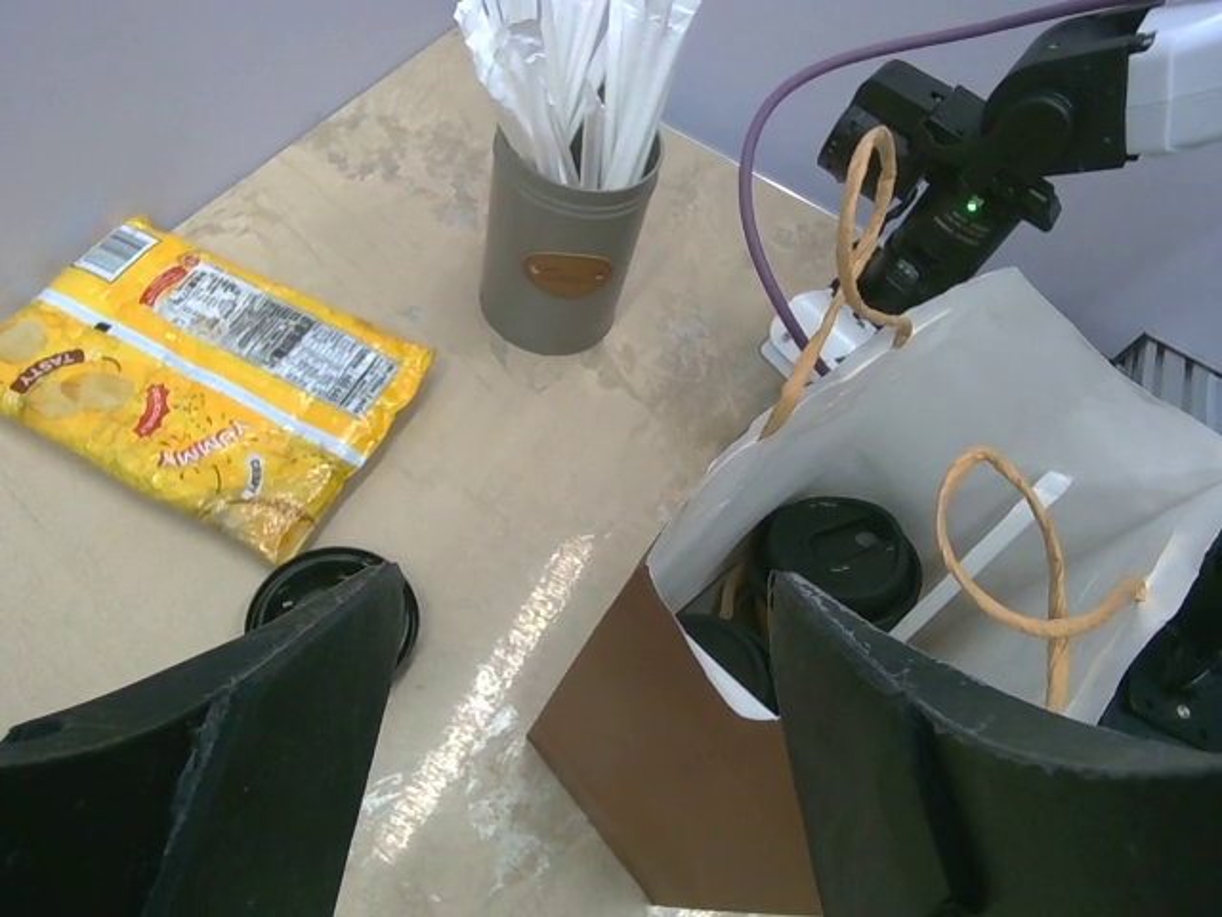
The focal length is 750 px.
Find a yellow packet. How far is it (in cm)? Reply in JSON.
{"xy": [231, 396], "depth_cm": 45.4}
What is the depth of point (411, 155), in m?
0.630
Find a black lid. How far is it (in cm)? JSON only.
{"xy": [846, 545], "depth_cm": 39.0}
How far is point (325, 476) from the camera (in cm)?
44.9
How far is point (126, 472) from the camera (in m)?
0.421
